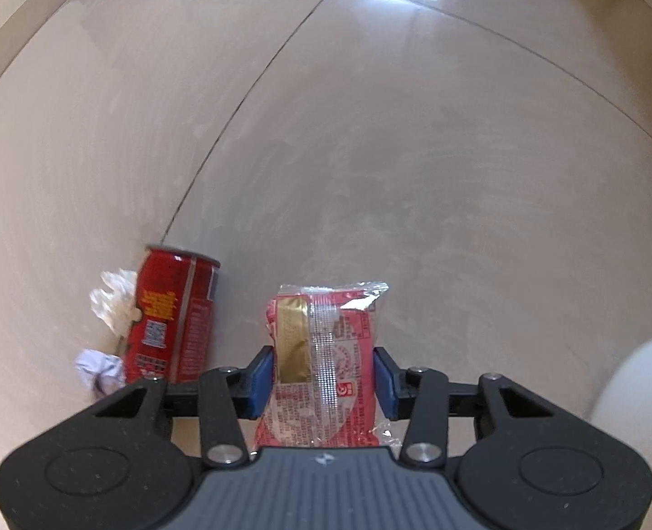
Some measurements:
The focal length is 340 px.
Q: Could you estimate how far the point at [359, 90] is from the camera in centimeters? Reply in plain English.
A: 25 cm or so.
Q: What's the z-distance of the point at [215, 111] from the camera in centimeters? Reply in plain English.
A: Estimated at 24 cm.
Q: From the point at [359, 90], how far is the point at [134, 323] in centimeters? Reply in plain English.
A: Estimated: 24 cm.
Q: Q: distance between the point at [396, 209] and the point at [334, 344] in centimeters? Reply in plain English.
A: The distance is about 12 cm.
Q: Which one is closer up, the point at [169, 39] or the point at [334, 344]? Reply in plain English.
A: The nearer one is the point at [334, 344].
